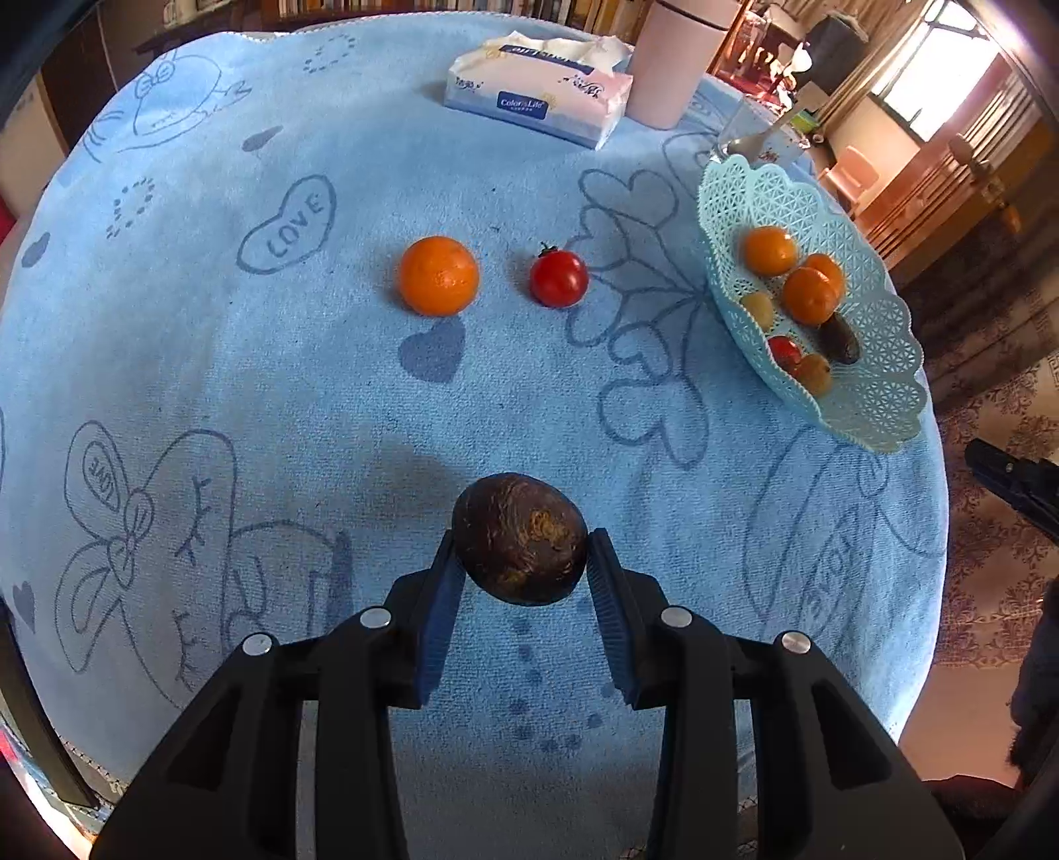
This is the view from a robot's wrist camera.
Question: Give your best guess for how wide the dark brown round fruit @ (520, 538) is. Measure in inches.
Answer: About 1.5 in, judging by the image.

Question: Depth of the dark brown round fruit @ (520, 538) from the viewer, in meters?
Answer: Estimated at 0.105 m.

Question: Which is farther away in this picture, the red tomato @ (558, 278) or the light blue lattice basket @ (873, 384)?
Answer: the light blue lattice basket

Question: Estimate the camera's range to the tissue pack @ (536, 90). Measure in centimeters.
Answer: It's about 20.7 cm away.

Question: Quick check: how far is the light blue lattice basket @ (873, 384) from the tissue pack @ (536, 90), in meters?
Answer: roughly 0.317 m

